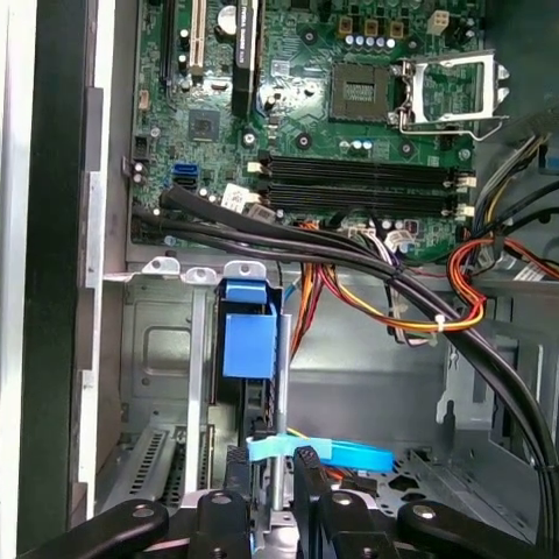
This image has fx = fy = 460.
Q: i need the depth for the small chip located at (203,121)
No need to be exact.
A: 32 cm
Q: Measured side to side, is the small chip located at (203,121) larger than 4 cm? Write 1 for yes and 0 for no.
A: 0
